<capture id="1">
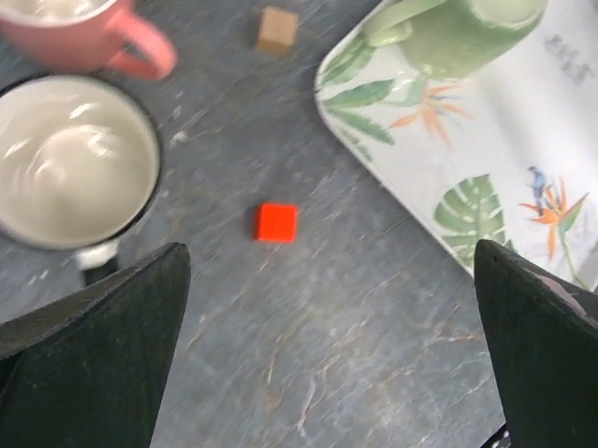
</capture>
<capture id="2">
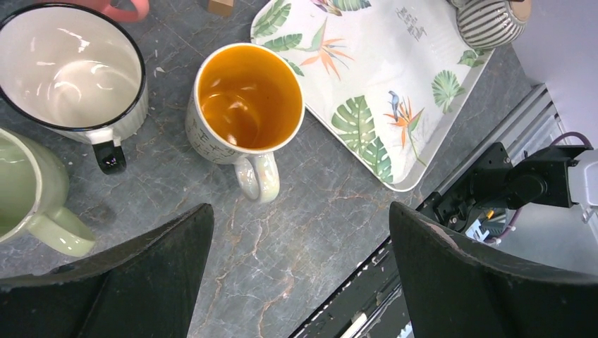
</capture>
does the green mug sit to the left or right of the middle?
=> left
